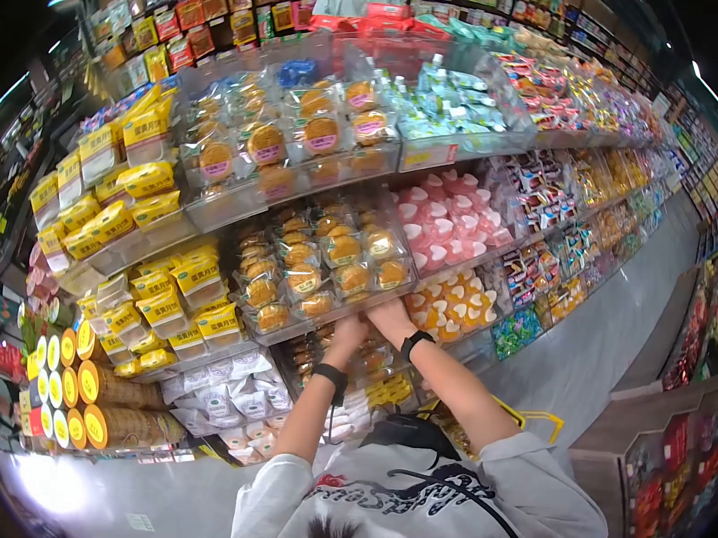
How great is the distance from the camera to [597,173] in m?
0.70

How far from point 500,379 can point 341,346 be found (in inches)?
51.81

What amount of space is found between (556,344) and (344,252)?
1.69 metres

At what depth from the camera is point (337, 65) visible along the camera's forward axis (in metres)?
0.43

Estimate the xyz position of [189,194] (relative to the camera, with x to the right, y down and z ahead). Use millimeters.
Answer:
(-222, -98, 302)

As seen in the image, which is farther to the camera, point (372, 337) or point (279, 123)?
point (372, 337)

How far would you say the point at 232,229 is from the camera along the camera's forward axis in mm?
437

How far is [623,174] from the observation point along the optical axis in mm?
731

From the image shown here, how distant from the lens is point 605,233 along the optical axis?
822 millimetres

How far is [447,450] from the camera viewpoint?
17.55 inches

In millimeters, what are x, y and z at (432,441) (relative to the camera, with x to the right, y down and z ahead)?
(131, 315, 419)

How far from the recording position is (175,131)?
0.934 feet

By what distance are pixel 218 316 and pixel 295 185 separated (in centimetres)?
22.9

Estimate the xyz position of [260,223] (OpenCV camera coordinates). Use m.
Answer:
(-0.169, -0.077, 0.446)

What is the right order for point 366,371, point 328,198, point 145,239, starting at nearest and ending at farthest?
point 145,239 < point 328,198 < point 366,371

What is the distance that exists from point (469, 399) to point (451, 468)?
9.8 centimetres

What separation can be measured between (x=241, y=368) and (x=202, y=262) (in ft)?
0.78

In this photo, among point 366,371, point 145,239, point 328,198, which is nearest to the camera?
point 145,239

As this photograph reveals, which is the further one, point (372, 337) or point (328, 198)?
point (372, 337)

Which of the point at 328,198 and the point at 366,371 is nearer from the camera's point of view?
the point at 328,198

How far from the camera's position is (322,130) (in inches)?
12.19

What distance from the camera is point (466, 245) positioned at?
55.9cm

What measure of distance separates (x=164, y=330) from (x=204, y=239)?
16.3cm
